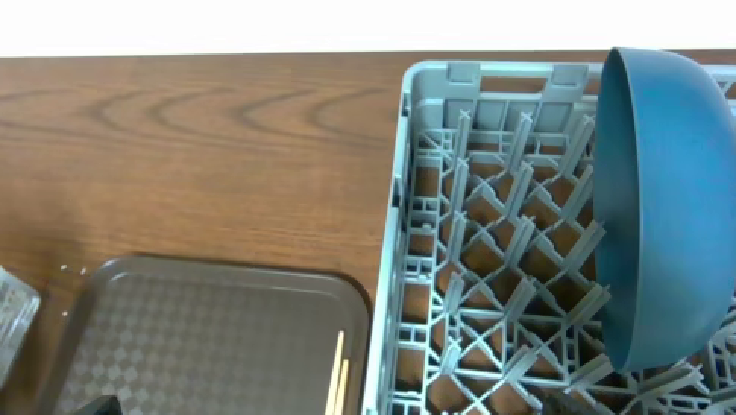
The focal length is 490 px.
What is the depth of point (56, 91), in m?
0.660
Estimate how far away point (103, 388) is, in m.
0.466
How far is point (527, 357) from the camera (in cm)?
39.8
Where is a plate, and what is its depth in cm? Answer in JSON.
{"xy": [666, 199], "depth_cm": 22.2}
